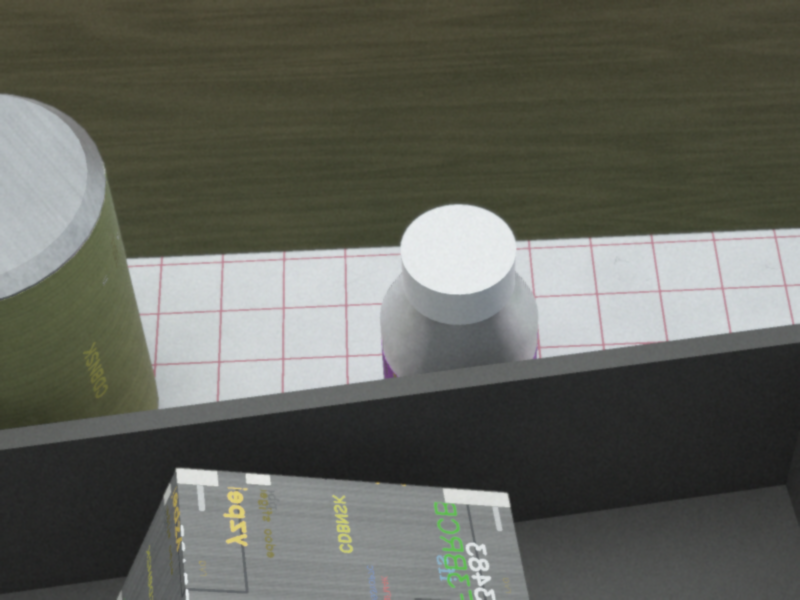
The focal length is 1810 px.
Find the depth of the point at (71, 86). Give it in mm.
1021 millimetres
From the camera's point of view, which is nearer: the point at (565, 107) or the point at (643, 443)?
The point at (643, 443)
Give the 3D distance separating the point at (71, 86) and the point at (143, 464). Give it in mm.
582 millimetres
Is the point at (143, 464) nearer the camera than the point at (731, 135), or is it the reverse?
The point at (143, 464)
